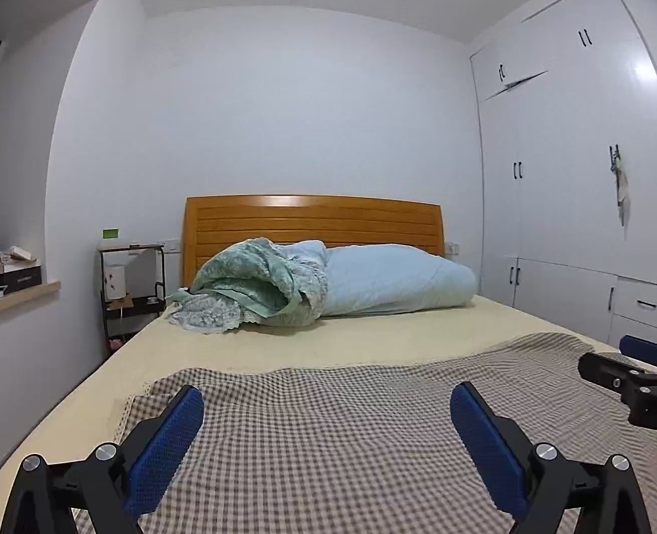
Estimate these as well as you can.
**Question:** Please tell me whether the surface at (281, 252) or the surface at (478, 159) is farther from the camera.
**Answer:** surface at (478, 159)

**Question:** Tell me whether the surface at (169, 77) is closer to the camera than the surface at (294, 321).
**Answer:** no

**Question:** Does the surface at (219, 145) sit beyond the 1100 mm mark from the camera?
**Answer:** yes

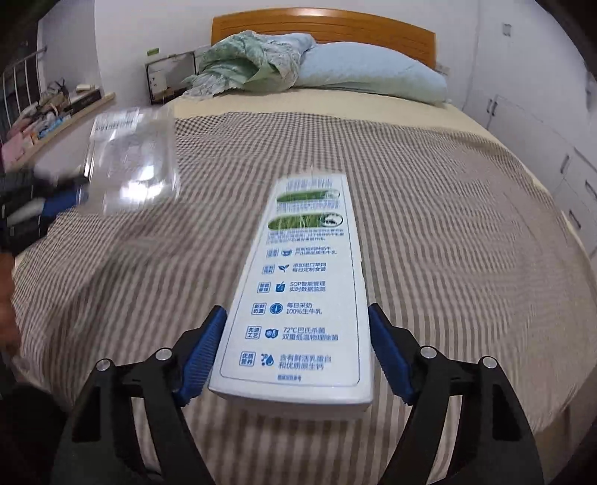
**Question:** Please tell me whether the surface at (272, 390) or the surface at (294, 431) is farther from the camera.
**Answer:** surface at (294, 431)

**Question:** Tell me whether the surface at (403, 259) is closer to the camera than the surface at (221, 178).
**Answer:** yes

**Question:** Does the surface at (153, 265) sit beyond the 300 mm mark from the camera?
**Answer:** no

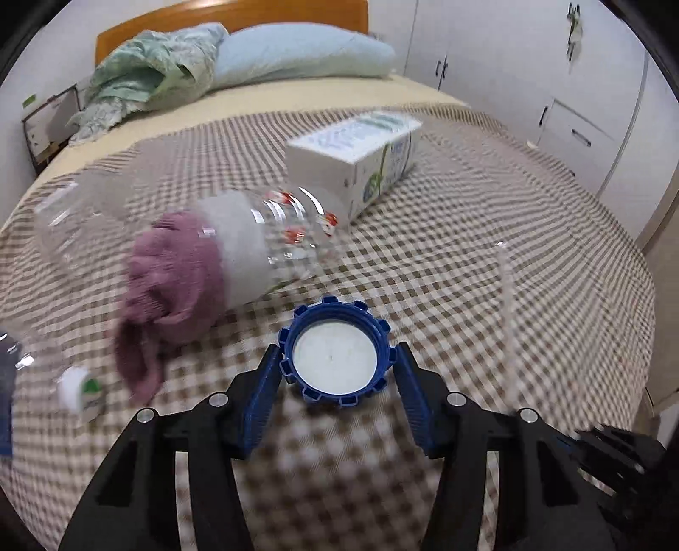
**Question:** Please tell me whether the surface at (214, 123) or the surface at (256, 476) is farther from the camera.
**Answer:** surface at (214, 123)

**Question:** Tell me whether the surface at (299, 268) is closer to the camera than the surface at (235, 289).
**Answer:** no

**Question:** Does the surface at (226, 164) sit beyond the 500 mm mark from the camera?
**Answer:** no

